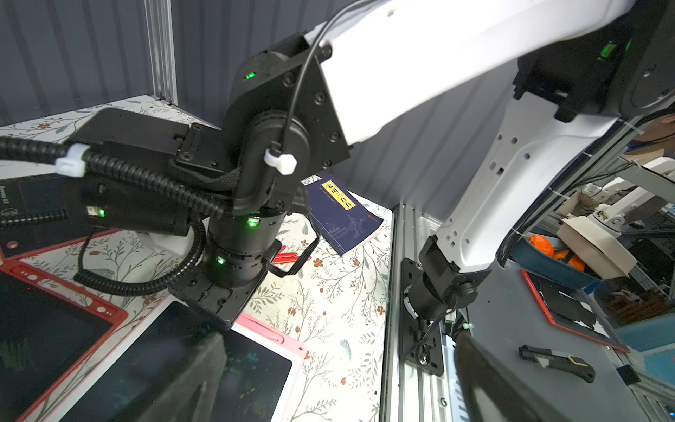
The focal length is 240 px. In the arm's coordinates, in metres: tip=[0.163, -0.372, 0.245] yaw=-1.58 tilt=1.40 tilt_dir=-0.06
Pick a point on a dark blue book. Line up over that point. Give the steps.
Dark blue book: pixel (348, 224)
Spot straight below the gripper: below the picture
Error right in the picture ≈ 0.091 m
Error up in the picture ≈ 0.335 m
Picture right, in the arm's axes = (cos(yaw), sin(yaw)) = (cos(-1.58), sin(-1.58)) = (-0.009, -1.000)
Picture up, in the arm's axes = (-sin(yaw), cos(yaw)) = (1.000, -0.009)
Move = error right · picture right + error up · picture up = 0.091 · (-0.009, -1.000) + 0.335 · (1.000, -0.009) = (0.334, -0.094) m
Goal = tip + move = (0.163, -0.372) + (0.334, -0.094) = (0.497, -0.466) m
Distance to move = √(0.334² + (-0.094)²) = 0.347 m
Lined up to begin with (within 0.02 m)? 0.347 ≥ 0.02, so no
